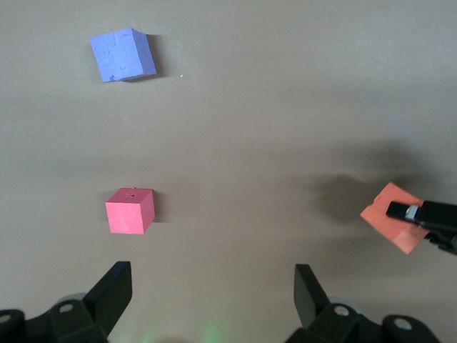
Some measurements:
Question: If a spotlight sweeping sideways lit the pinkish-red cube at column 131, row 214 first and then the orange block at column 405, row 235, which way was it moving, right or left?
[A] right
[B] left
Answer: [A] right

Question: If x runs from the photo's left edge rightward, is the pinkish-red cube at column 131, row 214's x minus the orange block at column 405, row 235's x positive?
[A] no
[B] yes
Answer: [A] no

